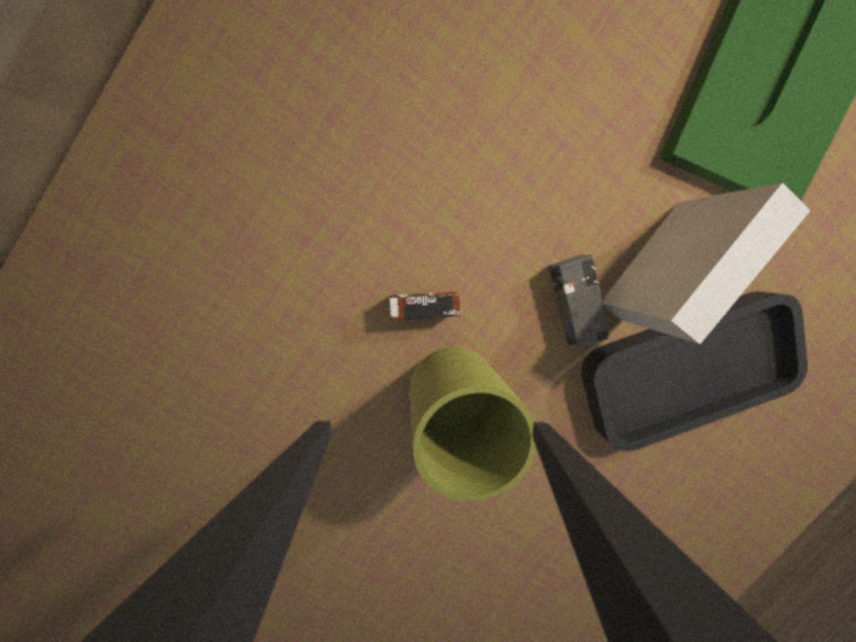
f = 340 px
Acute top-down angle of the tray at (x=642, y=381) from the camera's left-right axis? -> 19 deg
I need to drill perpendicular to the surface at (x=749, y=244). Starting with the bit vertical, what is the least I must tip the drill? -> 0 deg
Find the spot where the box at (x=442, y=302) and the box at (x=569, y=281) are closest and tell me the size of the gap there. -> 79 millimetres
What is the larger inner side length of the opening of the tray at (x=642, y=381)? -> 170 millimetres
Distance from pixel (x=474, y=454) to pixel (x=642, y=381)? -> 168 millimetres
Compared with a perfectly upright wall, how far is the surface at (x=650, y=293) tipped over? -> 0 deg
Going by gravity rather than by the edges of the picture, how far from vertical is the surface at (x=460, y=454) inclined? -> 1 deg
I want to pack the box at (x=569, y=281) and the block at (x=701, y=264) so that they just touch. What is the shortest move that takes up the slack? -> 9 millimetres
